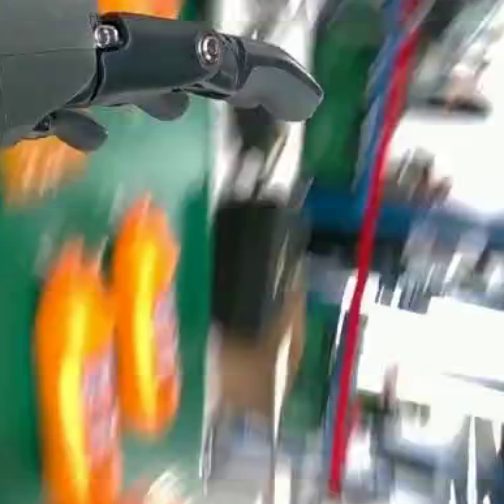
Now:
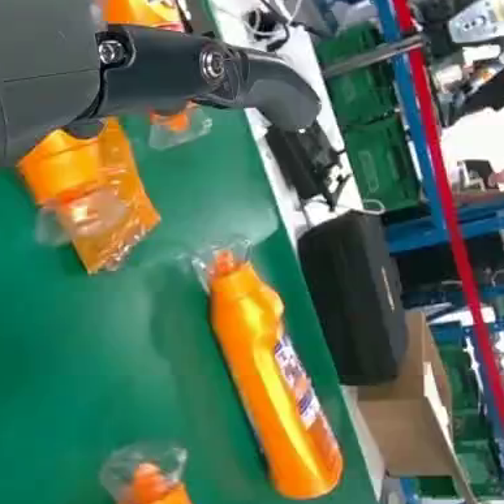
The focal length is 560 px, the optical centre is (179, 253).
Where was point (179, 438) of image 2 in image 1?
hidden
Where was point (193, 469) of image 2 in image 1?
hidden
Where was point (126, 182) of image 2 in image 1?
hidden
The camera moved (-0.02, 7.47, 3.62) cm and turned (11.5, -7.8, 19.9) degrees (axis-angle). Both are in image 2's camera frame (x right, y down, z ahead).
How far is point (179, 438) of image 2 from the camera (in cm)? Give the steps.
Same point in image 1: hidden, so can't triangulate
Estimated depth ≈ 49.6 cm
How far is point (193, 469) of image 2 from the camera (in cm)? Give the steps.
Same point in image 1: hidden, so can't triangulate
Estimated depth ≈ 50.2 cm
